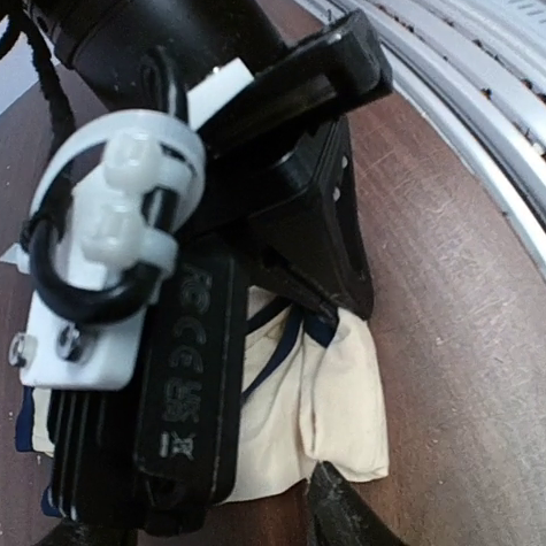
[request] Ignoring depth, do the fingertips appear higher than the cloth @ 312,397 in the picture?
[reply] no
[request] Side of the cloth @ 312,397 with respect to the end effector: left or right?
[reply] right
